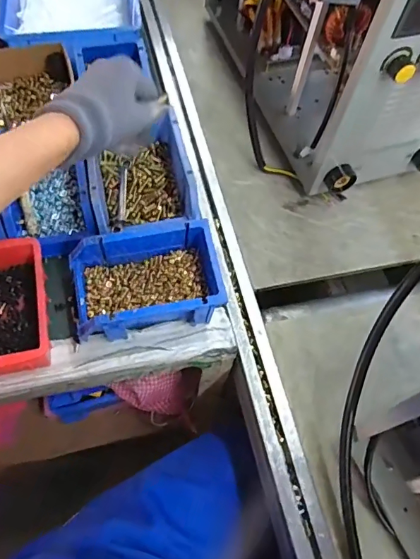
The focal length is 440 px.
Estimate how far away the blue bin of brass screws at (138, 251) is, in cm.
50.0
